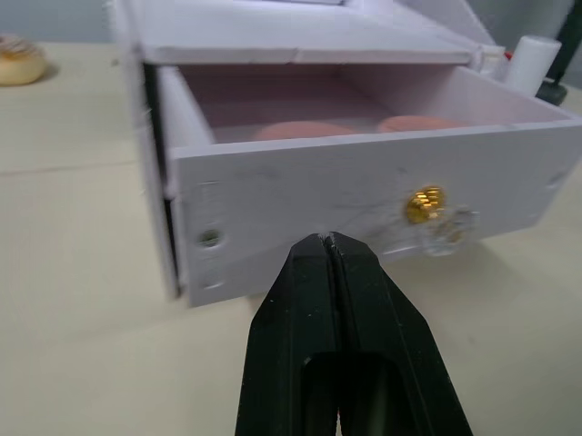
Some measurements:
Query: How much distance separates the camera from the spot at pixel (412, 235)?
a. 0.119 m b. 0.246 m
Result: a
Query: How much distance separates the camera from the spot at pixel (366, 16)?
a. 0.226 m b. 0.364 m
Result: a
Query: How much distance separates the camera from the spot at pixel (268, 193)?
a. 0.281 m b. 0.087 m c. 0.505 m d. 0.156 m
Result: b
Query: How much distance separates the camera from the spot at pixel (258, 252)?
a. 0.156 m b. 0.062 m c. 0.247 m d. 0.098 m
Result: d
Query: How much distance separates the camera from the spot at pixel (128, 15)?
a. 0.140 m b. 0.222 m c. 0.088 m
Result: a
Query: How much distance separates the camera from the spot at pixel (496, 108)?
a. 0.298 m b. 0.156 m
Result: b
